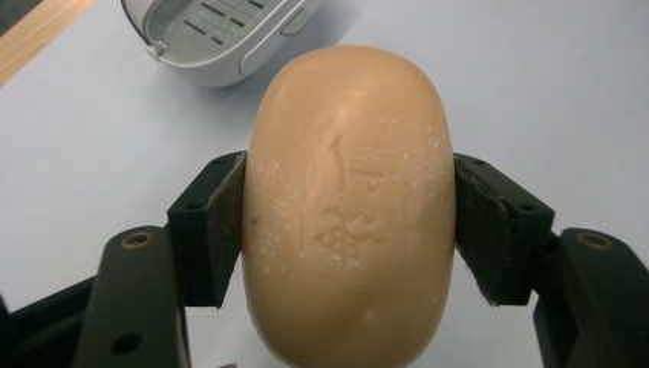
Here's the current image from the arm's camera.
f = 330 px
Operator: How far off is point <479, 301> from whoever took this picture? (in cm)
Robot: 18.9
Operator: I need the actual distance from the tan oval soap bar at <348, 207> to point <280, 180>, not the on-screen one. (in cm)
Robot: 1.7
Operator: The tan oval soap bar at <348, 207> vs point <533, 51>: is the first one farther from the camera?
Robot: nope
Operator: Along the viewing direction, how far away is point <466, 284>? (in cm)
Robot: 19.2
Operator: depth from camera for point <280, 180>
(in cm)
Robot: 7.9
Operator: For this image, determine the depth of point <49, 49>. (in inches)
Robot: 9.7
